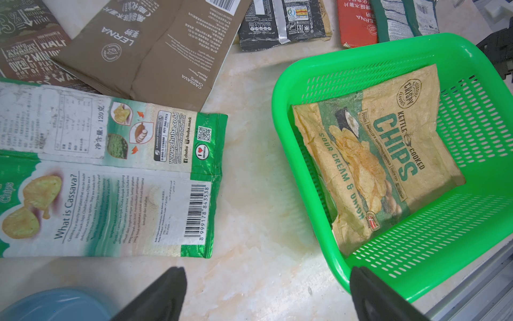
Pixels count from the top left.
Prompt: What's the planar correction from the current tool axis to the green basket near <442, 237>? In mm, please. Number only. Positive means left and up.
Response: -227, -86

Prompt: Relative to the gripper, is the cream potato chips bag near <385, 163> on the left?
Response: No

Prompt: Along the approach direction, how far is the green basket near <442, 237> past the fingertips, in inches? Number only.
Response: 4.0

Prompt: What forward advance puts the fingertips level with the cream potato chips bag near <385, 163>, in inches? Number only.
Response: 7.6

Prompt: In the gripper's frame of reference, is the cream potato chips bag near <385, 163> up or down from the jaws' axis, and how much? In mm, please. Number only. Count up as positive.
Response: -33

